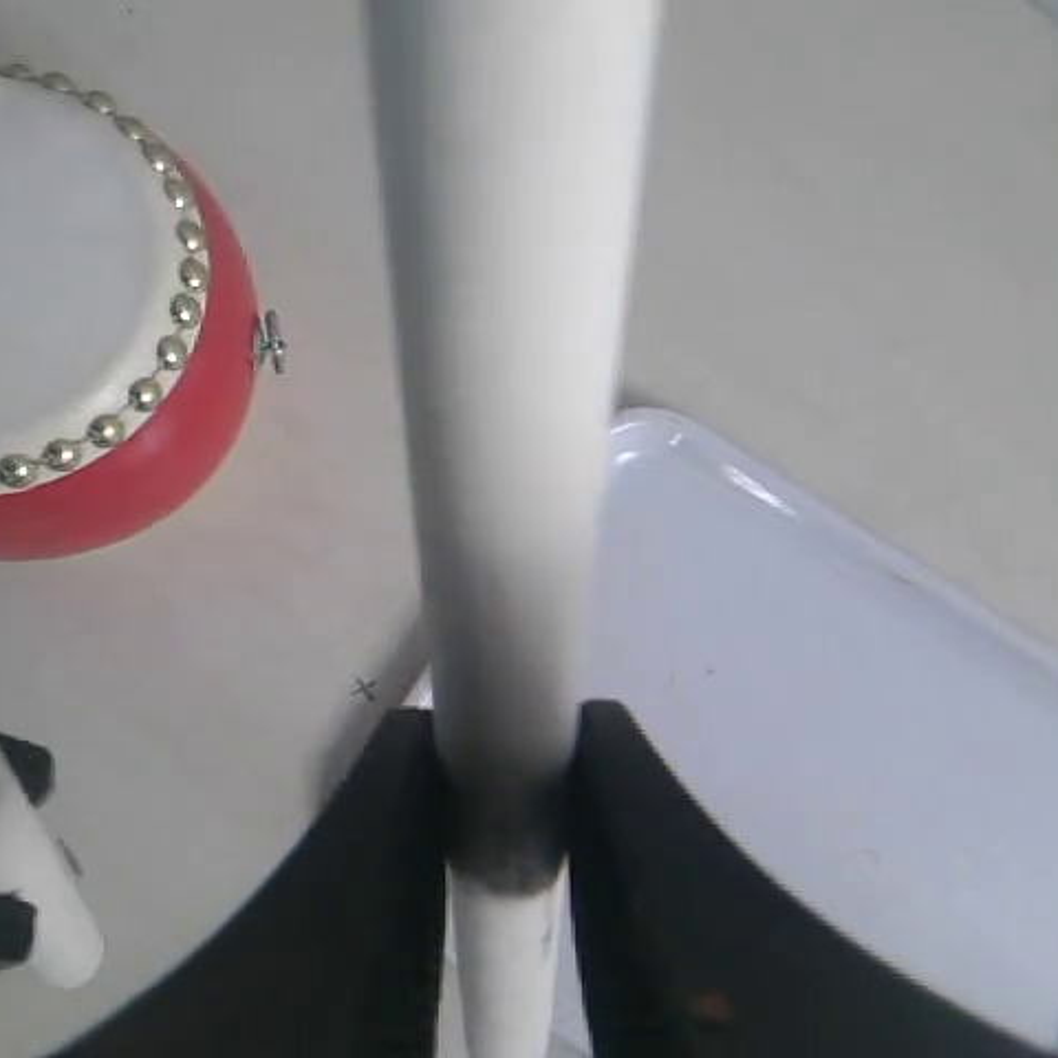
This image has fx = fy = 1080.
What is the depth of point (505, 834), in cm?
10.9
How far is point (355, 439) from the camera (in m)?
0.385
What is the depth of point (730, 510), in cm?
38.9
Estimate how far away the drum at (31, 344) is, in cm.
29.1
